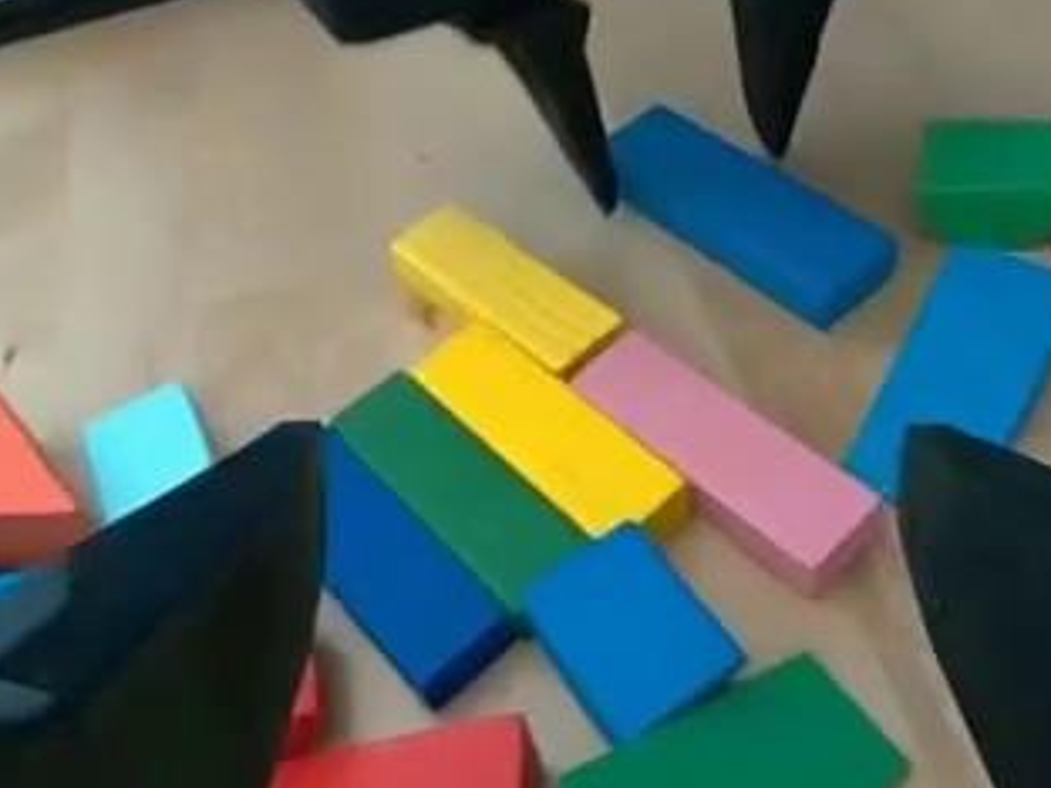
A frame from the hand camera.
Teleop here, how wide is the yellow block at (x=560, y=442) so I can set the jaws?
2.4 centimetres, roughly.
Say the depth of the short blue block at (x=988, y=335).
Approximately 24.7 centimetres.
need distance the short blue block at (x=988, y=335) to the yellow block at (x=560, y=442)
roughly 10.0 centimetres
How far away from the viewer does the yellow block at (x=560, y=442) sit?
25.2 centimetres or so.
